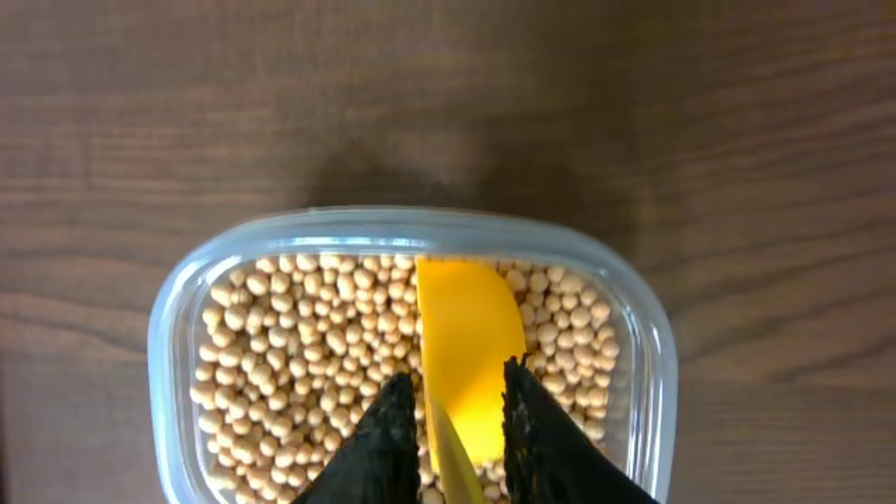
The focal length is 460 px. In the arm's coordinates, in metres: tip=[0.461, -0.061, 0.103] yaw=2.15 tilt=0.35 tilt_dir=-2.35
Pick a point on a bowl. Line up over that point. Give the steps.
Bowl: at (356, 230)
Spot straight below the gripper: (452, 366)
Gap right in the picture ≈ -0.029 m
Gap up in the picture ≈ 0.037 m
Picture right, in the arm's axes = (cos(yaw), sin(yaw)) = (cos(2.15), sin(2.15)) = (-0.547, 0.837)
Picture up, in the arm's axes = (-sin(yaw), cos(yaw)) = (-0.837, -0.547)
Move = gap right × picture right + gap up × picture up = -0.029 × (-0.547, 0.837) + 0.037 × (-0.837, -0.547) = (-0.015, -0.045) m
Target = tip + move = (0.461, -0.061) + (-0.015, -0.045) = (0.446, -0.106) m
Distance to move = √((-0.015)² + (-0.045)²) = 0.047 m
Lined up before moving (within 0.02 m)? 0.047 ≥ 0.02, so no
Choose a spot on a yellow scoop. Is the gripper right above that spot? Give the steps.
Yellow scoop: at (468, 293)
Spot straight below the gripper: (452, 366)
Gap right in the picture ≈ 0.003 m
Gap up in the picture ≈ 0.018 m
Picture right, in the arm's axes = (cos(yaw), sin(yaw)) = (cos(2.15), sin(2.15)) = (-0.547, 0.837)
Picture up, in the arm's axes = (-sin(yaw), cos(yaw)) = (-0.837, -0.547)
Move = gap right × picture right + gap up × picture up = 0.003 × (-0.547, 0.837) + 0.018 × (-0.837, -0.547) = (-0.017, -0.007) m
Target = tip + move = (0.461, -0.061) + (-0.017, -0.007) = (0.444, -0.068) m
Distance to move = √((-0.017)² + (-0.007)²) = 0.018 m
Lined up (within 0.02 m)? 0.018 < 0.02, so yes
